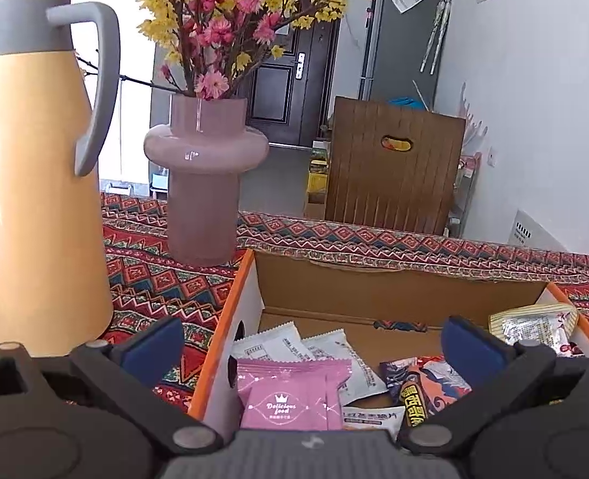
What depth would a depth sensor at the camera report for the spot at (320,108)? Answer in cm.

The depth is 450.2 centimeters.

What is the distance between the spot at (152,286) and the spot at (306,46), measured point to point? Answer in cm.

I get 456.1 centimeters.

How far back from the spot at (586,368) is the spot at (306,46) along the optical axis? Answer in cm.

I'd say 428.1 centimeters.

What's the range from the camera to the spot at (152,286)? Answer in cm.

That's 42.6 centimeters.

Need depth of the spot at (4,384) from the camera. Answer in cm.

Approximately 7.2 centimeters.

